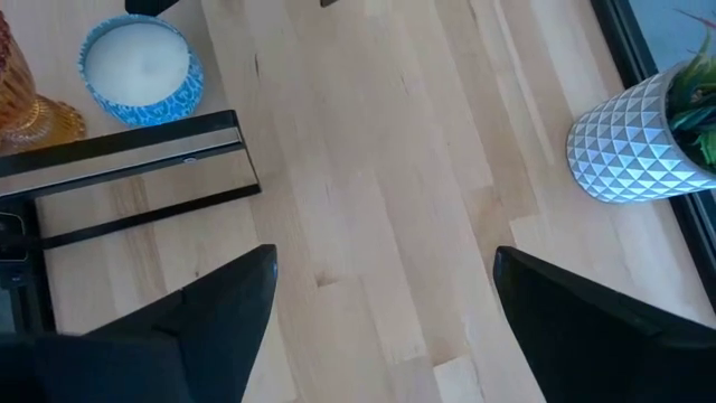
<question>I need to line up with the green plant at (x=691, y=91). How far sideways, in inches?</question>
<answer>Right by 12.1 in</answer>
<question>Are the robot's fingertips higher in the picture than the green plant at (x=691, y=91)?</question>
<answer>No</answer>
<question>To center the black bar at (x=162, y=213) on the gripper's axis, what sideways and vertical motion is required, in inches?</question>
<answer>Left by 8.0 in, then down by 3.3 in</answer>
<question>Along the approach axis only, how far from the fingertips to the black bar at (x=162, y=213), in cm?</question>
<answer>Roughly 23.5 cm</answer>
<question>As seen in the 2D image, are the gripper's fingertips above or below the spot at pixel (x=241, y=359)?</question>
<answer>Above</answer>
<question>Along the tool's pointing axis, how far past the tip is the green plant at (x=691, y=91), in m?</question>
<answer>Roughly 0.261 m</answer>
